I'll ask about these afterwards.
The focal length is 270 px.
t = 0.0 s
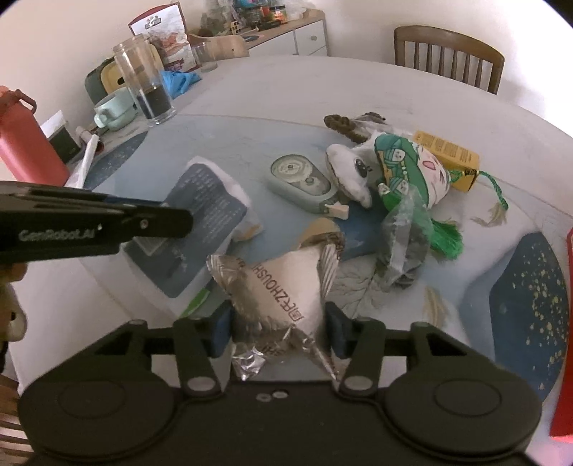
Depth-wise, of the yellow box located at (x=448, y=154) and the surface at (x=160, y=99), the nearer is the yellow box located at (x=448, y=154).
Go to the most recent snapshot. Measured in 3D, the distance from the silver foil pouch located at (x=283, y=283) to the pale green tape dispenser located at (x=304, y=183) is 13 cm.
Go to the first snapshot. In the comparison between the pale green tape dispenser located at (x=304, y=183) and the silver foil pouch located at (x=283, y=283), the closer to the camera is the silver foil pouch.
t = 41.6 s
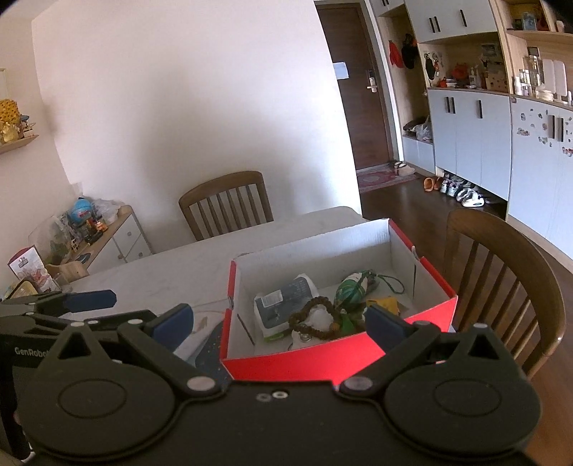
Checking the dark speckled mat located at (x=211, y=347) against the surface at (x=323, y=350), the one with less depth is the surface at (x=323, y=350).
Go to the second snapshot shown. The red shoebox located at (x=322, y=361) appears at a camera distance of 28 cm.
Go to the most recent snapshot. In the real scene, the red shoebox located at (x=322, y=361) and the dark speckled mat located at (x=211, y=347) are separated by 24 cm, point to point.
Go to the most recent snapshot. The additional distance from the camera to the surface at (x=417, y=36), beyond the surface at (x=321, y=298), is 125 cm.
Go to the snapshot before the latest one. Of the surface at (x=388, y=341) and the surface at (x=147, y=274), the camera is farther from the surface at (x=147, y=274).
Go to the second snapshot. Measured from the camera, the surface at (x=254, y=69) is 112 cm away.
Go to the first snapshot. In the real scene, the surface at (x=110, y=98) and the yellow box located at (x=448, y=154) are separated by 65 cm, point to point.
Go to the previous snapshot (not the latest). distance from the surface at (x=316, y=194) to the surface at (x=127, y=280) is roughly 19 cm
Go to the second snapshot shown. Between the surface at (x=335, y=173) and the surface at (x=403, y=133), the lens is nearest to the surface at (x=335, y=173).
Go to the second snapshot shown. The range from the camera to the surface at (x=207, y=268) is 66 cm.
